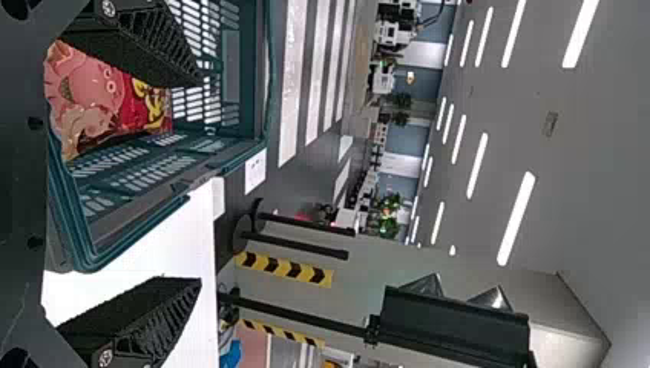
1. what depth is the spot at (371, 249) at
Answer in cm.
300.2 cm.
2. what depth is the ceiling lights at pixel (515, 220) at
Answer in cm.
397.8 cm.
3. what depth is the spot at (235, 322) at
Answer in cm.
270.2 cm.
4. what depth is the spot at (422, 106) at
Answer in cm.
1371.9 cm.
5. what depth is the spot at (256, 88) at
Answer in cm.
42.1 cm.
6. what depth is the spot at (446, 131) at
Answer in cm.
1030.0 cm.
